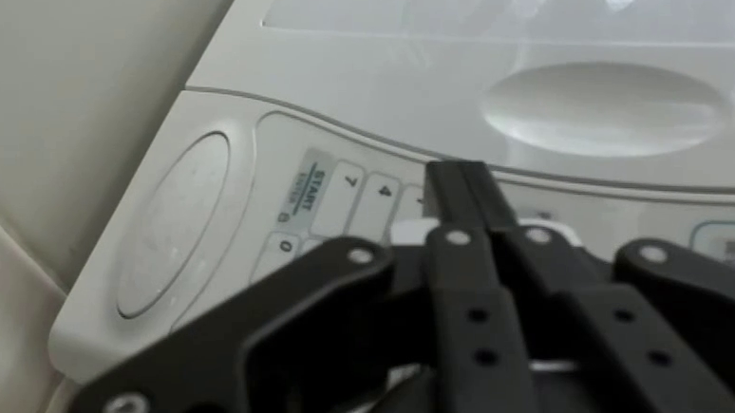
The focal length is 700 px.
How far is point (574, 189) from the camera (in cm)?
17.5
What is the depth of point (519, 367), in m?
0.09
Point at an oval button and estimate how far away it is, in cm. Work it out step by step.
Location: (160, 240)
Edges: (117, 304), (226, 140)
Size in pixels = √((226 − 117)² + (304 − 140)²) = 197 px
Actual size ≈ 6.0 cm
Distance = focal length × actual size ÷ size in pixels = 700 × 6.0 ÷ 197 = 21.3 cm
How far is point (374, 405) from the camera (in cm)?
8.9
